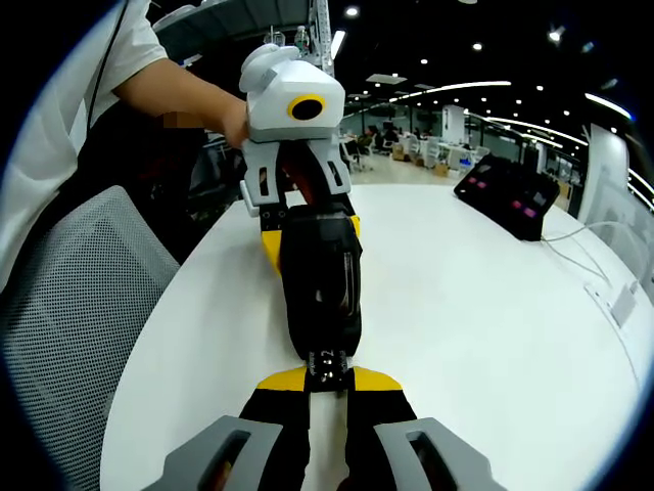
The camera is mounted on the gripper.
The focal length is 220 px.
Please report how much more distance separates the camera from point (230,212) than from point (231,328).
Point (230,212) is farther by 268 mm.
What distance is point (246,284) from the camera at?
Approximately 219 mm.
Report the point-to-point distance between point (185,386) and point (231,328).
I get 67 mm.
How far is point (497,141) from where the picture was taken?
Approximately 3465 mm.
